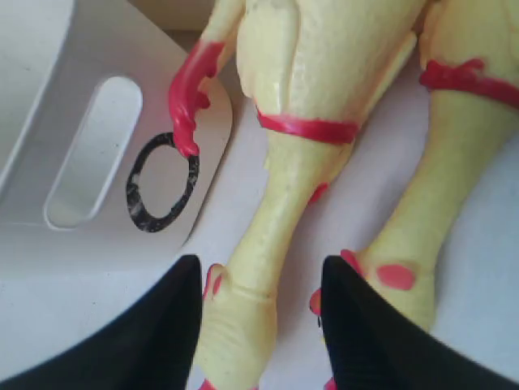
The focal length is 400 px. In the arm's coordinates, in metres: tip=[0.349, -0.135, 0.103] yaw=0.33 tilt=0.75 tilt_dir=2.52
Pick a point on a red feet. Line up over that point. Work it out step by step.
Red feet: at (186, 99)
Spot straight below the gripper: (366, 277)
Offset right in the picture: about -0.056 m
Offset up in the picture: about 0.081 m
Picture right, in the arm's axes = (cos(yaw), sin(yaw)) = (cos(0.33), sin(0.33)) = (0.946, 0.324)
Picture up, in the arm's axes = (-sin(yaw), cos(yaw)) = (-0.324, 0.946)
Move = offset right * picture right + offset up * picture up = -0.056 * (0.946, 0.324) + 0.081 * (-0.324, 0.946) = (-0.079, 0.058) m
New position = tip + move = (0.349, -0.135) + (-0.079, 0.058) = (0.270, -0.077) m
Distance to move = sqrt((-0.079)^2 + 0.058^2) = 0.098 m
Lined up to begin with (within 0.02 m)? 0.098 >= 0.02, so no
